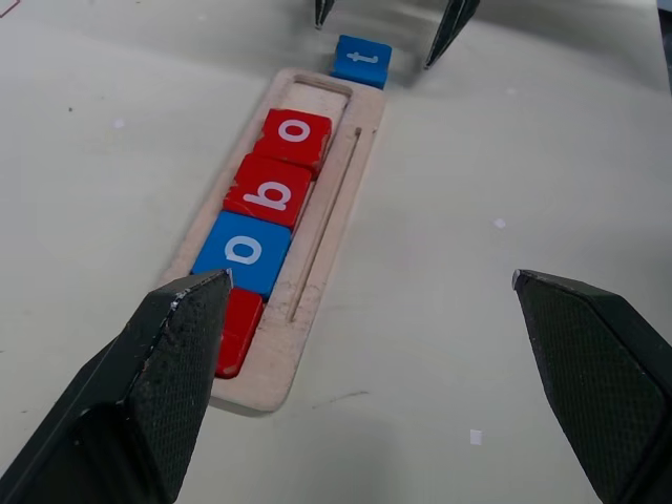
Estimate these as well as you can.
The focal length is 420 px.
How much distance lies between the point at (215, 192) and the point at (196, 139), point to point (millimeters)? 35 millimeters
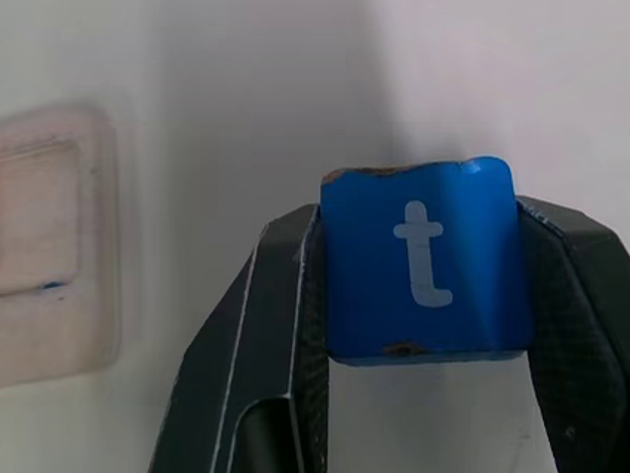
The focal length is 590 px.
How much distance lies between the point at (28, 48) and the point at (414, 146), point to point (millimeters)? 99 millimeters
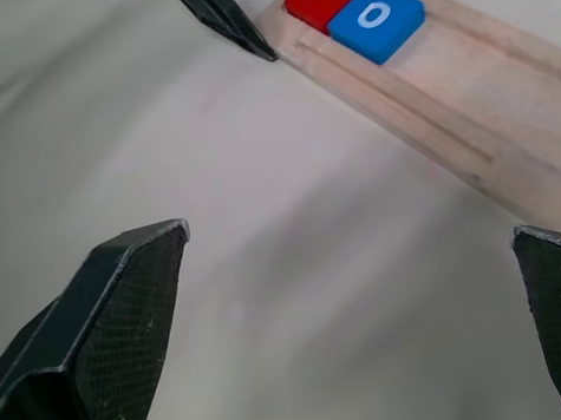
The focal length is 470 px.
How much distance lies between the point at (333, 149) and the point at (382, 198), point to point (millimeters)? 30 millimeters
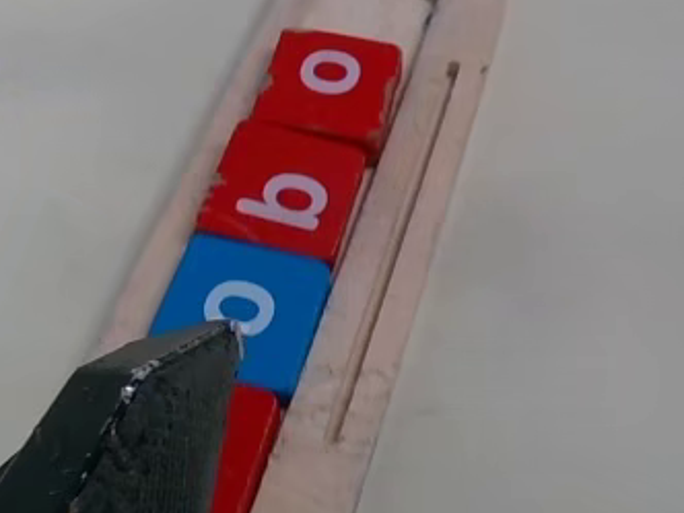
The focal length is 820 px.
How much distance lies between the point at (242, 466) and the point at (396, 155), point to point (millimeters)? 77 millimeters
